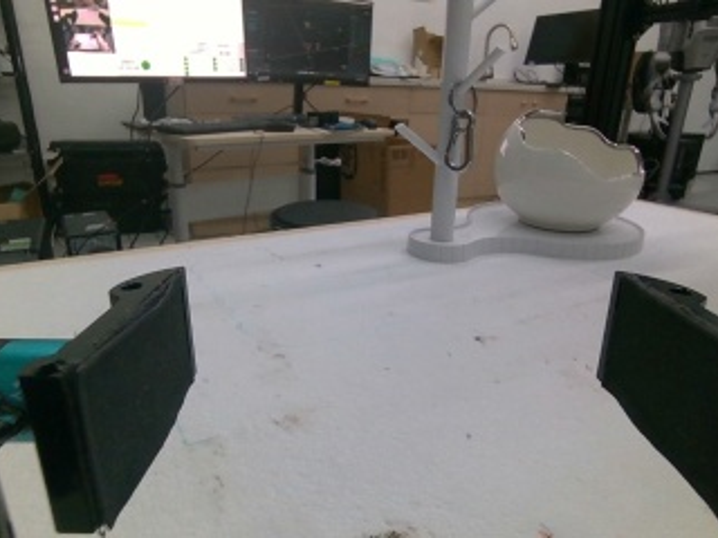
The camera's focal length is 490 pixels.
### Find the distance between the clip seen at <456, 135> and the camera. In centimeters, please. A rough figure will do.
40 cm.

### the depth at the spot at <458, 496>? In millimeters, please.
176 mm.

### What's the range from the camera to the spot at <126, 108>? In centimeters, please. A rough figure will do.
212 cm.

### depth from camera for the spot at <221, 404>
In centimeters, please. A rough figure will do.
22 cm.

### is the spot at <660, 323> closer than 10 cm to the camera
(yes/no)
Yes.

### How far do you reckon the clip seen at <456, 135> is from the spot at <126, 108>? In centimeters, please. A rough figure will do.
213 cm.

